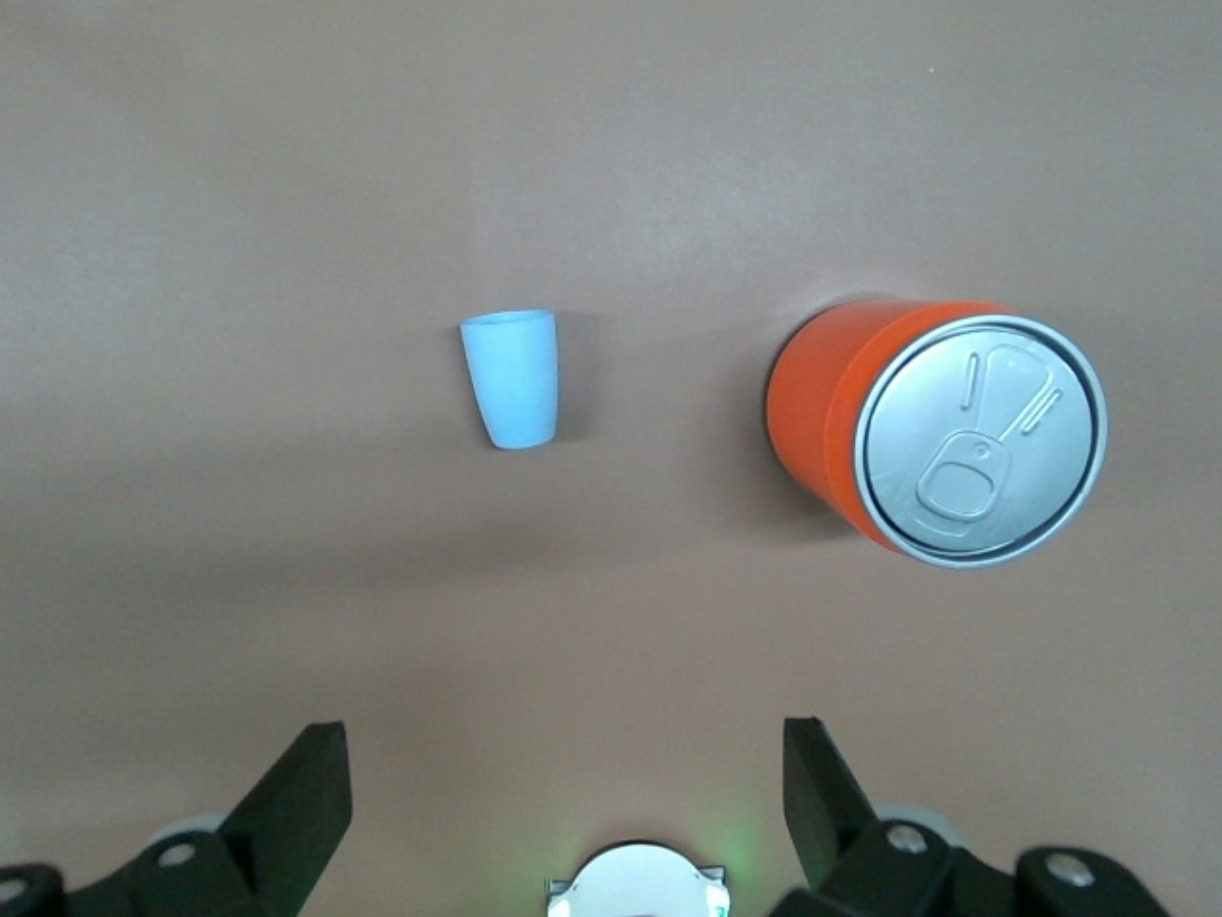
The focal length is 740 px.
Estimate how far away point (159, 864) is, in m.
0.103
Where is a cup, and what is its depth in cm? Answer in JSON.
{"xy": [510, 348], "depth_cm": 58.2}
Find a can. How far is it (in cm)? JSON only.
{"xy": [944, 425], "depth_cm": 46.2}
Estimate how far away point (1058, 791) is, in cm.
76.6
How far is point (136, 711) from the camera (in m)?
0.715
